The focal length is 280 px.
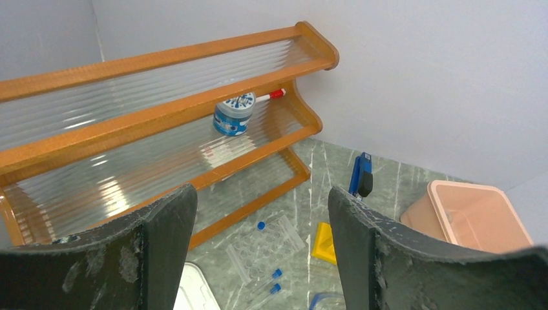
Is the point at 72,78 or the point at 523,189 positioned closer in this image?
the point at 72,78

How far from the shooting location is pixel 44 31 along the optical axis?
1.364 feet

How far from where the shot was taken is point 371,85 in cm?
61.1

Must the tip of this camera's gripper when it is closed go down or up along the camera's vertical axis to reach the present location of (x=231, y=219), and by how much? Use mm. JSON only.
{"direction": "down", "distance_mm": 107}

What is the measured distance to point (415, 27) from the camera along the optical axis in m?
0.500

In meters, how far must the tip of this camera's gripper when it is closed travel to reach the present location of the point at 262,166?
0.519

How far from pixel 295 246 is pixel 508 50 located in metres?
0.553

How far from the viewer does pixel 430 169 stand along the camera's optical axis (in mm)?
821

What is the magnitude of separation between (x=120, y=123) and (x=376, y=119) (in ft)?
1.894

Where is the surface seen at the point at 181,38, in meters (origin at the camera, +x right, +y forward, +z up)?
(-0.187, 0.567, 0.242)

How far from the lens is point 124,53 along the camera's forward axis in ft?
2.010

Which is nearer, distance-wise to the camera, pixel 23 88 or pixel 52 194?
pixel 23 88

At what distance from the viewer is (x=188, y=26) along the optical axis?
1.787ft

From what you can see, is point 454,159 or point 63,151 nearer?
point 63,151

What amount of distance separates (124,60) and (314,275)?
494mm

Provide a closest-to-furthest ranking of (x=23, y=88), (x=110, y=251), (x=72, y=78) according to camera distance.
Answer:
1. (x=110, y=251)
2. (x=23, y=88)
3. (x=72, y=78)

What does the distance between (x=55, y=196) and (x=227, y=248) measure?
29.0cm

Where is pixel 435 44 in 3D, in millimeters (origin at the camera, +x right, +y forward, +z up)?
(306, 521, 213)

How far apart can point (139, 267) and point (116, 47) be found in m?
0.655

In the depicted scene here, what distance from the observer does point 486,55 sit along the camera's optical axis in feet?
1.729

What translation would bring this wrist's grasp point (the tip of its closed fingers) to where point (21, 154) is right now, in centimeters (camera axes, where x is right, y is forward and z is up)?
(-21.8, 9.5, 2.0)

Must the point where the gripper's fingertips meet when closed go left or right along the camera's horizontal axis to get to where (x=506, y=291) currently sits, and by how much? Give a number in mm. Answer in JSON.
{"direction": "right", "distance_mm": 40}

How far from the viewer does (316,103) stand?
0.668m

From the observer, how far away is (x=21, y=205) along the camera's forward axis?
344mm

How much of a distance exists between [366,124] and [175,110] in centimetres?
52.1

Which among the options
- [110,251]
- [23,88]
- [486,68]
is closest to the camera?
[110,251]

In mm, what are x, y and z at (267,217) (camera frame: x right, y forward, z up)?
(-13, 598, -131)
